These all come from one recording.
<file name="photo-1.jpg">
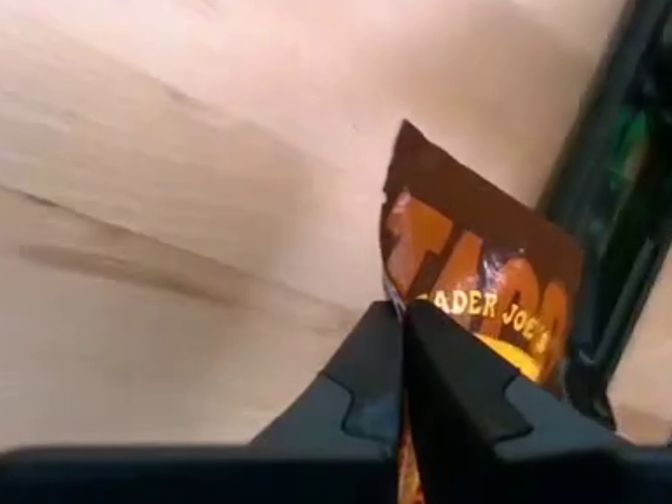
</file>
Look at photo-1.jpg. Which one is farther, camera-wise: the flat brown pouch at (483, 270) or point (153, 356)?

It's point (153, 356).

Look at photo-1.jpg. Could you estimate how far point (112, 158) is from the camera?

It's about 17.6 centimetres away.

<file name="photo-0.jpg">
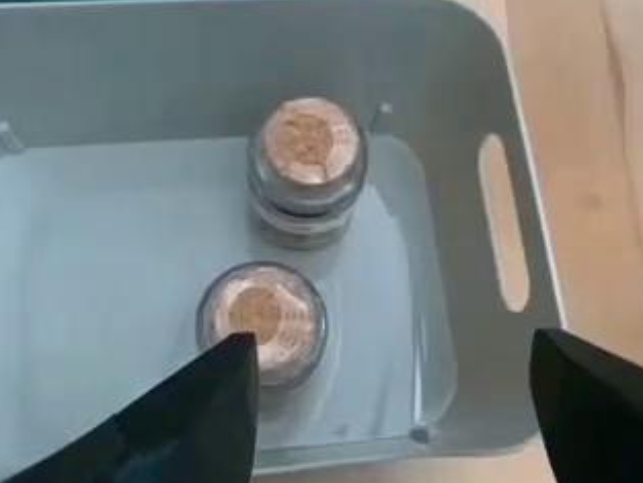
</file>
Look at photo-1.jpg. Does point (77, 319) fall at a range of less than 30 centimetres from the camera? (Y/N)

Y

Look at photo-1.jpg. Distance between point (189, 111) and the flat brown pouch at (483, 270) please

I get 10.9 centimetres.

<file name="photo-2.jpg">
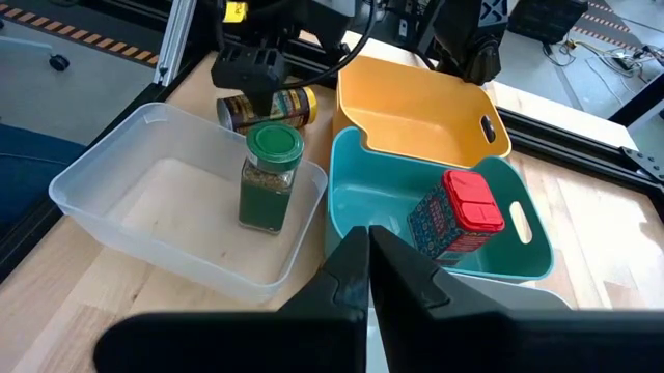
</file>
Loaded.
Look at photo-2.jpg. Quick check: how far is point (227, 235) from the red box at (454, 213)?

Approximately 21.1 centimetres.

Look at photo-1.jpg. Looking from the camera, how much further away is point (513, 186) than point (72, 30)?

About 8.1 centimetres further away.

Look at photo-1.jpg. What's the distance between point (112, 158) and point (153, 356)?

Best guess: 6.8 centimetres.

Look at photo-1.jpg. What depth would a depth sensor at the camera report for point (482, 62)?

Maybe 22.3 centimetres.

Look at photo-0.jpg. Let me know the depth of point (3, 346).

23.9 centimetres.

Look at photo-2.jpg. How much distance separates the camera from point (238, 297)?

Maybe 28.9 centimetres.

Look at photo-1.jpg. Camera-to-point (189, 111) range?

About 18.2 centimetres from the camera.

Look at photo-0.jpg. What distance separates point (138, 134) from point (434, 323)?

About 13.6 centimetres.

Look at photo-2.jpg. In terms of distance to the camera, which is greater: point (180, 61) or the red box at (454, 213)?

Point (180, 61), I'd say.

